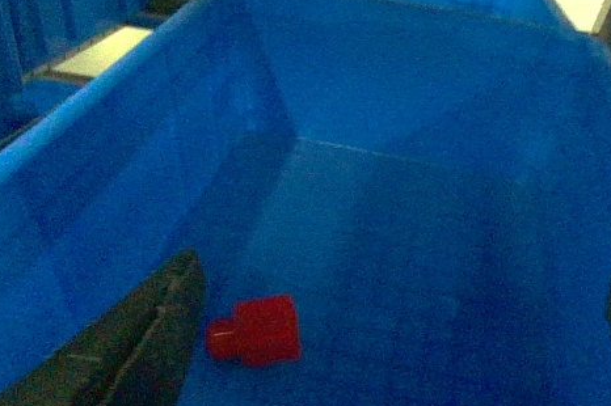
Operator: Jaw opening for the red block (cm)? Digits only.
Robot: 4.3
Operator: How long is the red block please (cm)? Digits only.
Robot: 6.2
